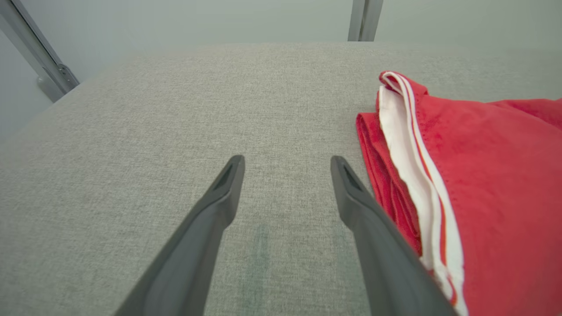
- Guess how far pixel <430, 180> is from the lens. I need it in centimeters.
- 12.7 centimeters.
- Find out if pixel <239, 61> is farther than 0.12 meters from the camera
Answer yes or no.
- Yes.
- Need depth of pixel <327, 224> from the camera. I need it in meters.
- 0.137 meters.
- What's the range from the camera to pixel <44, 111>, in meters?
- 0.257 meters.
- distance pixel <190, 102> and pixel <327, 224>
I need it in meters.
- 0.189 meters.
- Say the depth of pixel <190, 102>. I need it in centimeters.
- 23.3 centimeters.
